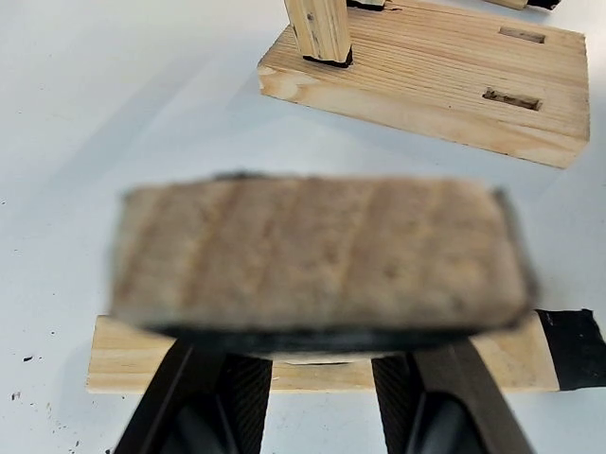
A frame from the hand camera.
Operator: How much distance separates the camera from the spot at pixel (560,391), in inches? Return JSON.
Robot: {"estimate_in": 5.2}
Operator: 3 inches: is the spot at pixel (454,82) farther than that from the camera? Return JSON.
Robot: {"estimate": true}
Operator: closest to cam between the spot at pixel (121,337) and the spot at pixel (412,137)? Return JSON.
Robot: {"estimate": "spot at pixel (121,337)"}
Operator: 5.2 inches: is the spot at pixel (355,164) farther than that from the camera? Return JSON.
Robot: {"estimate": true}
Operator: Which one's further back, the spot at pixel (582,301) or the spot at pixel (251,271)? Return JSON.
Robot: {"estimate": "spot at pixel (582,301)"}
